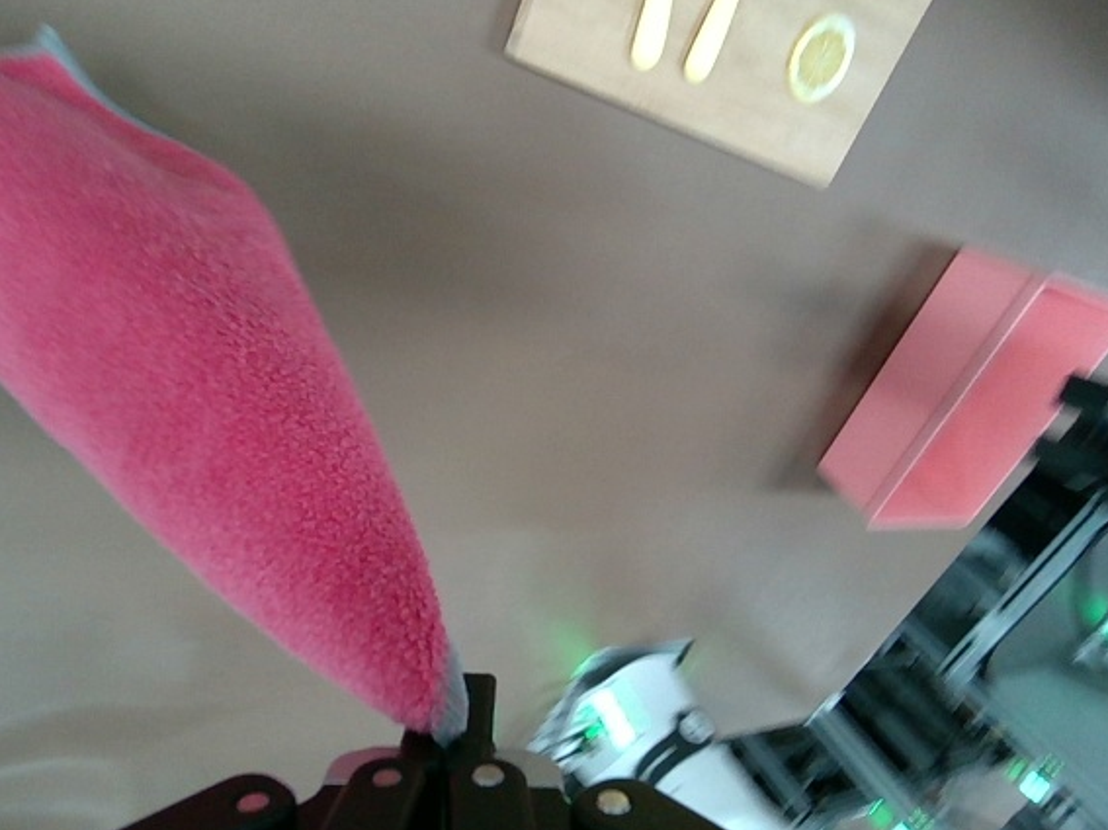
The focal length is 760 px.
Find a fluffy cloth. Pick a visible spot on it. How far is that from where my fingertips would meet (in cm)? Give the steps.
Where the fingertips would meet: pixel (454, 716), depth ≈ 16.4 cm
Fluffy cloth: pixel (116, 276), depth ≈ 16.0 cm
Ahead = object depth - fingertip depth = 16.0 - 16.4 = -0.4 cm
Right of the fingertips ≈ -7.2 cm
Down from the fingertips ≈ -9.5 cm
Distance = √(ahead² + right² + down²) = √((-0.4)² + (-7.2)² + (-9.5)²) = 11.9 cm
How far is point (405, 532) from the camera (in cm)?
14.2
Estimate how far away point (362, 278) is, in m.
0.540
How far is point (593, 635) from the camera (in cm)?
96.7
